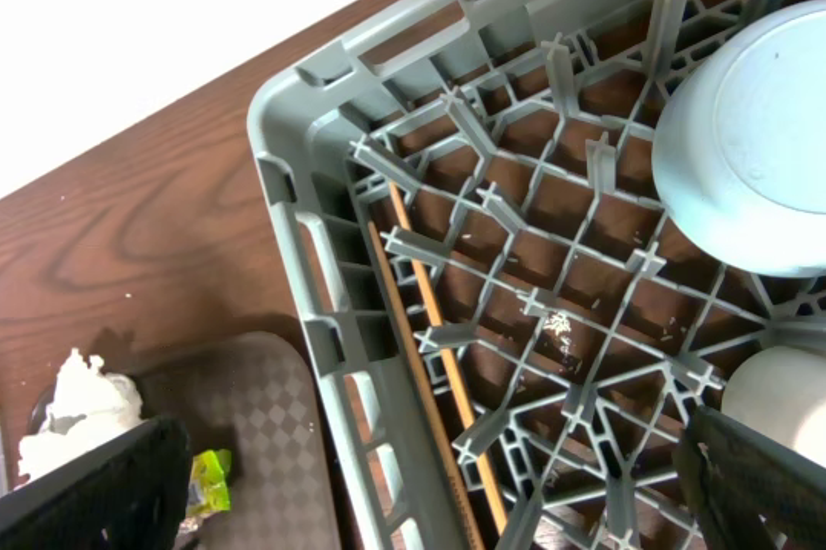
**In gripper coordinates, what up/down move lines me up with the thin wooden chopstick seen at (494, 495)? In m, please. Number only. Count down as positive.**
0.167

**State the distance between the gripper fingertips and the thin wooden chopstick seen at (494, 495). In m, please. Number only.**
0.219

